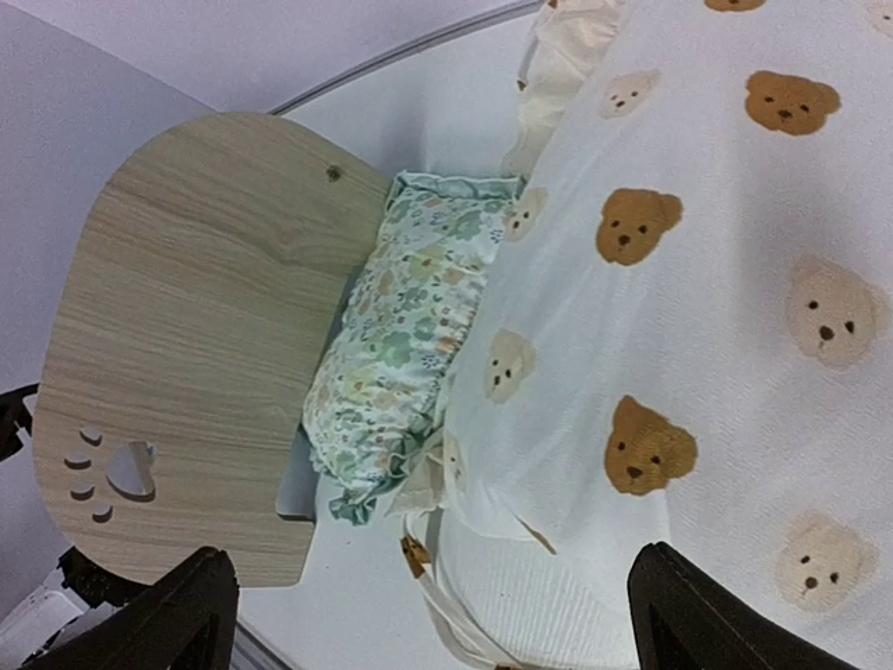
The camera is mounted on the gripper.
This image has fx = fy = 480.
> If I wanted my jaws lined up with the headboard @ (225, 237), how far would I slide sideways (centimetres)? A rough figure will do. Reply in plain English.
I'd say 15 cm left.
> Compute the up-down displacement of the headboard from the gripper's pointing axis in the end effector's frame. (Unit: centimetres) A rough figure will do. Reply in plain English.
Should be 1 cm up.
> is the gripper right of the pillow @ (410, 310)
Yes.
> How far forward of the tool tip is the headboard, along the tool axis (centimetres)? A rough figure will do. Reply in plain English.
Around 26 cm to go.
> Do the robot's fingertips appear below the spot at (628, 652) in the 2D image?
No.
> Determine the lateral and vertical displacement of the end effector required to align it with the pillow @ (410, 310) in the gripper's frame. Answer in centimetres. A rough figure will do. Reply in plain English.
The gripper should go 1 cm left and 4 cm down.
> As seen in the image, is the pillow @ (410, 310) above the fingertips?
Yes.
